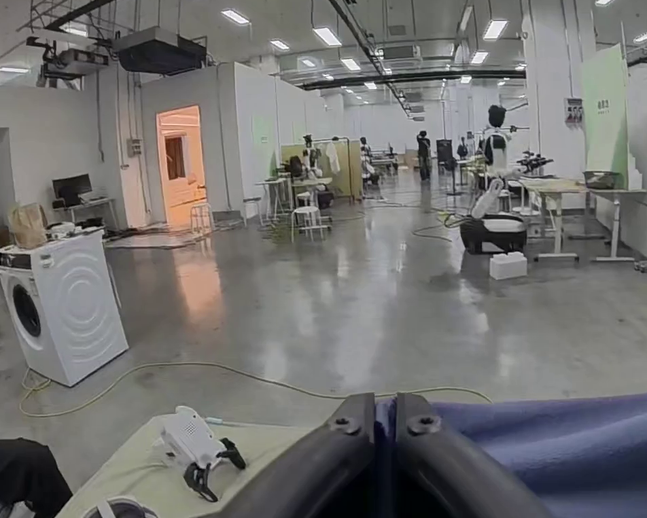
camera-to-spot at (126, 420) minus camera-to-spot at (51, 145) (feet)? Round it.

-13 ft.

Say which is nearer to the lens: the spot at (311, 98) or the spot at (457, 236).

The spot at (457, 236).

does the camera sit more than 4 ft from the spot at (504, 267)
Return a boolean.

True

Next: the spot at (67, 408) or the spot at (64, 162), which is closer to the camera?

The spot at (67, 408).

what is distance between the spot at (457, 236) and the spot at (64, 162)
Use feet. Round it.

22 ft.

